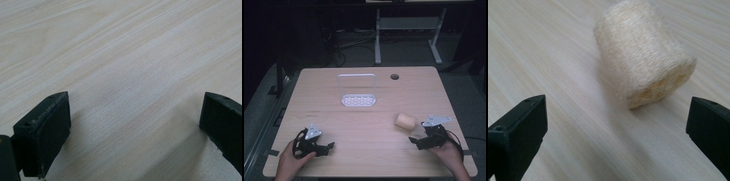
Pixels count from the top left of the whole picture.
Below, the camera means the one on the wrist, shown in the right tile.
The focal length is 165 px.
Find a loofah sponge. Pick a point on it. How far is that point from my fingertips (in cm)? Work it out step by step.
Where the fingertips would meet: pixel (613, 100), depth ≈ 11.2 cm
Loofah sponge: pixel (642, 53), depth ≈ 10.8 cm
Forward = object depth − fingertip depth = 10.8 − 11.2 = -0.4 cm
Right of the fingertips ≈ 1.9 cm
Down from the fingertips ≈ -3.1 cm
Straight-line distance = √(forward² + right² + down²) = √((-0.4)² + 1.9² + (-3.1)²) = 3.7 cm
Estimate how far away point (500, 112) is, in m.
0.146
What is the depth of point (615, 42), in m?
0.122
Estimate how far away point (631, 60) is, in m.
0.111
